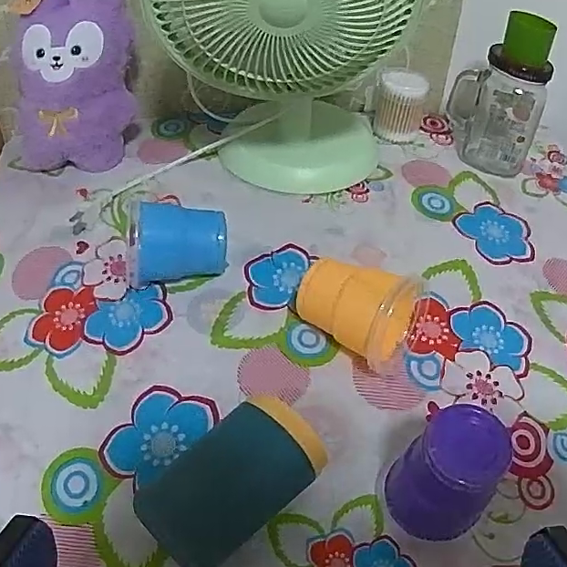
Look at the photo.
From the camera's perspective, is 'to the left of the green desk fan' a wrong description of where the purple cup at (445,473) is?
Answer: Yes.
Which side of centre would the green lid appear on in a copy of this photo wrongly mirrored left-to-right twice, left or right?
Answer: Right.
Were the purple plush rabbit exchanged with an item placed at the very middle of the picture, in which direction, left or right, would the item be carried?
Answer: Left.
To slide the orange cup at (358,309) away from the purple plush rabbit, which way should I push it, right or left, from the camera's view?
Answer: Right.
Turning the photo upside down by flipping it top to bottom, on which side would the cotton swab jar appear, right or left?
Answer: Right.
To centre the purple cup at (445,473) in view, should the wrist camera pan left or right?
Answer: Right.
